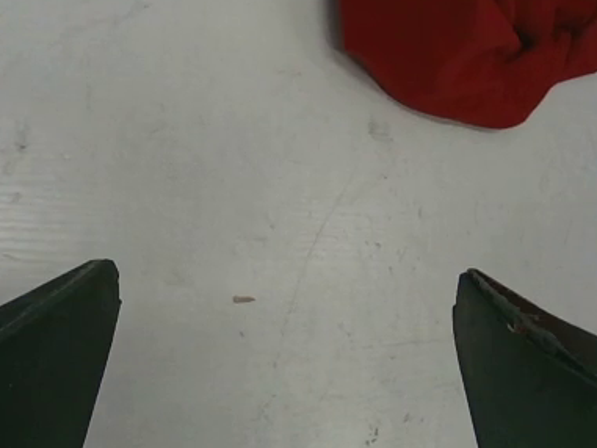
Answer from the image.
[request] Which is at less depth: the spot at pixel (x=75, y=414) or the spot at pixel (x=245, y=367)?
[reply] The spot at pixel (x=75, y=414).
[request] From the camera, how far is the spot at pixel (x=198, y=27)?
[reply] About 30.2 centimetres.
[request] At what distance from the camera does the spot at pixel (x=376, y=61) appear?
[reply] About 34.1 centimetres.
